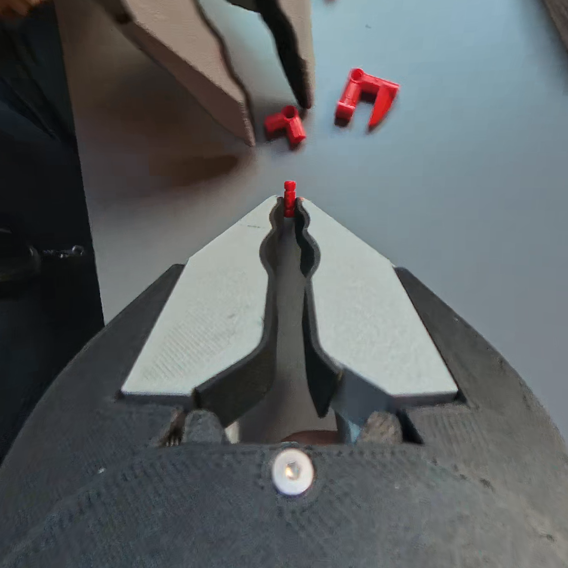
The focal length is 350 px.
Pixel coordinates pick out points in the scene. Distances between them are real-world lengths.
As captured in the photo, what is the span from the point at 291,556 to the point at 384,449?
0.061ft

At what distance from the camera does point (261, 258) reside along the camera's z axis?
0.323 ft

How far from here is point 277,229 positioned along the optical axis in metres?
0.118

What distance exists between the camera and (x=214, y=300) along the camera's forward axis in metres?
0.086

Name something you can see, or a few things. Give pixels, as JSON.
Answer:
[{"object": "tiny red ribbed pin", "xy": [289, 198]}]

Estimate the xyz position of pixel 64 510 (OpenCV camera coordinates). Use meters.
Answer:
(-0.029, 0.029, 0.052)

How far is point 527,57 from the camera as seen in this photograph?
14.5cm

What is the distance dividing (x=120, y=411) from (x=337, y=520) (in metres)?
0.040

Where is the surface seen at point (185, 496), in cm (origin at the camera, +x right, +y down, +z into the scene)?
(-1.3, 2.8, 5.2)

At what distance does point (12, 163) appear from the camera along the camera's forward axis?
7.61 inches

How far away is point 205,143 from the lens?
0.156m

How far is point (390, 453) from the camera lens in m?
0.056

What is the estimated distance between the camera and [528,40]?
0.477 ft
